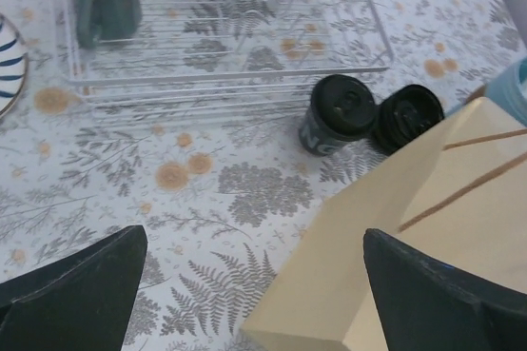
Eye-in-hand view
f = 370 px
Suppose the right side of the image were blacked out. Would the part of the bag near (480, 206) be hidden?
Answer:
yes
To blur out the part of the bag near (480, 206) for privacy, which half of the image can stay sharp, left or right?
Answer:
left
